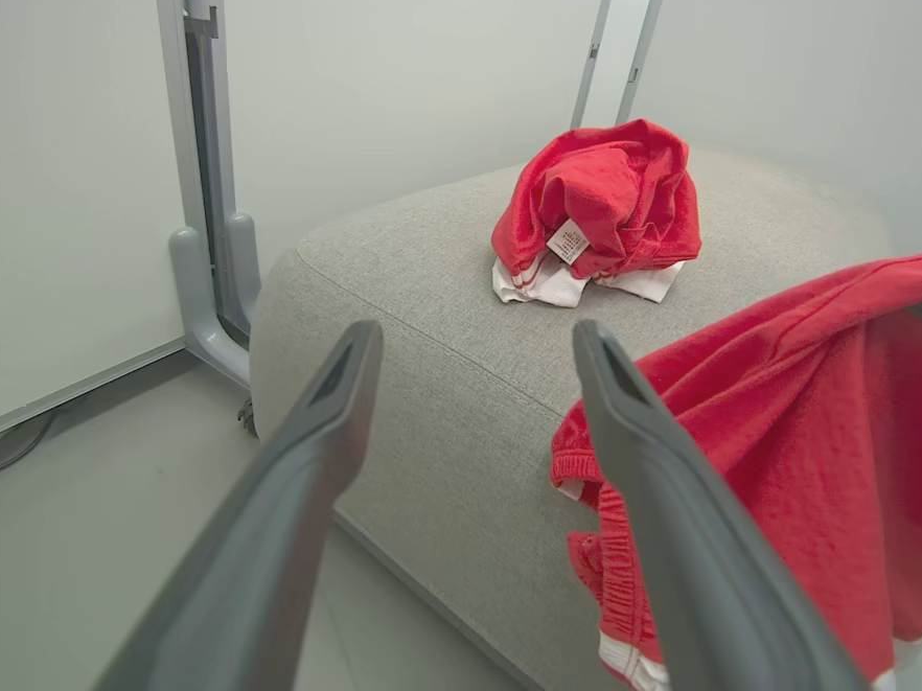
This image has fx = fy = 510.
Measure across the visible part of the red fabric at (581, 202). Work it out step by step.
Physical span ~ 15.1 cm
Edge pixels: (504, 213), (694, 188)
Span in the image = sqrt((694 - 504)**2 + (213 - 188)**2) = 192 px
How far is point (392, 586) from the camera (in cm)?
54.4
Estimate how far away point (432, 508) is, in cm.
38.4
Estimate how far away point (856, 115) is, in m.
1.05
